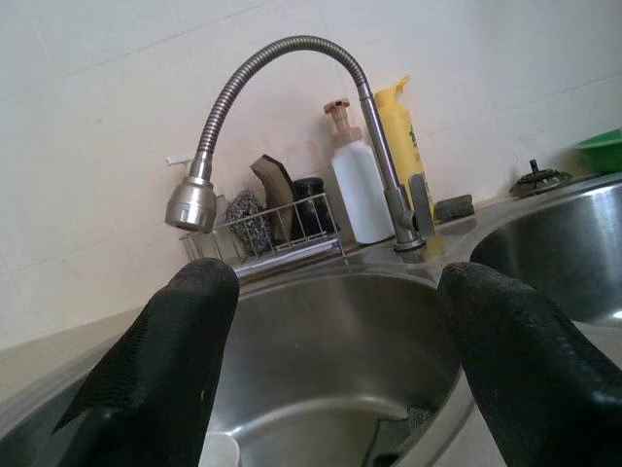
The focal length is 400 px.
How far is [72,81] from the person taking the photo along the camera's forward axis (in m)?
0.564

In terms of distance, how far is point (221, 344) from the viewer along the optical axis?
0.094 m

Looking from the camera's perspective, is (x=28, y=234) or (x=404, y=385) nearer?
(x=404, y=385)

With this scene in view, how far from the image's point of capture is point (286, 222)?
516 millimetres

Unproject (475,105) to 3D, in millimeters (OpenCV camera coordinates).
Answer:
(228, -181, 556)

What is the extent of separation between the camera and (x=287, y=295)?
1.604 ft

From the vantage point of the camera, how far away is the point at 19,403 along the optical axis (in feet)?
1.221

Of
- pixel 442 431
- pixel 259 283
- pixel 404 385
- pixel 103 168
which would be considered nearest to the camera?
pixel 442 431

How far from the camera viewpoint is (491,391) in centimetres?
7.9

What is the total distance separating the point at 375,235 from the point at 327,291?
0.341 ft

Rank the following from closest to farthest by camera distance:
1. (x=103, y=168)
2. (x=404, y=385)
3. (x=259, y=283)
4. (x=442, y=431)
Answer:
(x=442, y=431), (x=404, y=385), (x=259, y=283), (x=103, y=168)

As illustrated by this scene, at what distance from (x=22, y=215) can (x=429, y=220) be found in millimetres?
583

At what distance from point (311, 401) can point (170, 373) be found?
470 mm

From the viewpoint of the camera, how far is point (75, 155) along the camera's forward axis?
576 mm

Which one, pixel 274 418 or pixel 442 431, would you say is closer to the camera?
pixel 442 431

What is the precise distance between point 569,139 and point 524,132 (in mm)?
66

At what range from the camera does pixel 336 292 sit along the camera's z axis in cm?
46.7

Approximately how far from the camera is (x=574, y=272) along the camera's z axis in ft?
1.471

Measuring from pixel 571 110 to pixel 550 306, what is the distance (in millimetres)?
614

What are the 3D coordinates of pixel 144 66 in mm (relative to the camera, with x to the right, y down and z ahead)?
(-242, -238, 560)

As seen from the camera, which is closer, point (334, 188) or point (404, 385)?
point (404, 385)

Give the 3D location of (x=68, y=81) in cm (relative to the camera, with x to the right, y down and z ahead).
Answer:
(-35.2, -21.9, 56.4)

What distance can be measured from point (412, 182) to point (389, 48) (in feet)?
0.784
